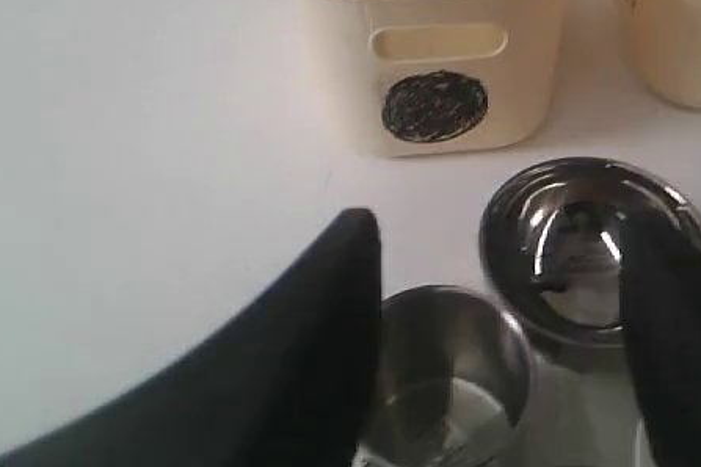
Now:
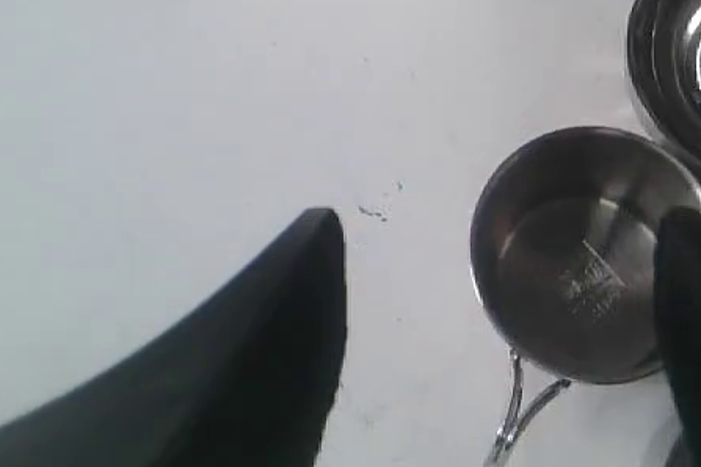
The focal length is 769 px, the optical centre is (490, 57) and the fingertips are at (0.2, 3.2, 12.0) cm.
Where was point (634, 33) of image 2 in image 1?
[485, 228]
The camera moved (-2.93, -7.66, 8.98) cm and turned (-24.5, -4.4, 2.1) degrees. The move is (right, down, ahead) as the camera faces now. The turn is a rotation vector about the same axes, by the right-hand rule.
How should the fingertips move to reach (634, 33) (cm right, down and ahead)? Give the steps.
Same point in image 1: (485, 228)
Lens distortion: small
With the camera's turn undone = (485, 228) rotated by (24.5, 4.4, -2.1) degrees = (545, -107)
Shift in y = -107 − 33 = -140 px
Pixels from centre = -107 − 57 = -164 px
Depth = (focal length × move down − pixels from centre × move ahead) ÷ shift = (769 × (-7.66) − (-164) × 8.98) ÷ (-140) = (-5890.54 − (-1472.72)) ÷ (-140) = -4417.82 ÷ (-140) = 31.6 cm
Right of the camera = (x − centre x) × depth ÷ focal length = (634 − 490) × 31.6 ÷ 769 = 5.9 cm
Down from the camera = (y − centre y) × depth ÷ focal length = (33 − 57) × 31.6 ÷ 769 = -1.0 cm
From the fingertips = (right, down, depth) − fingertips = (5.9, -1.0, 31.6) − (0.2, 3.2, 12.0) = (5.7, -4.2, 19.6) cm
Between the fingers? no
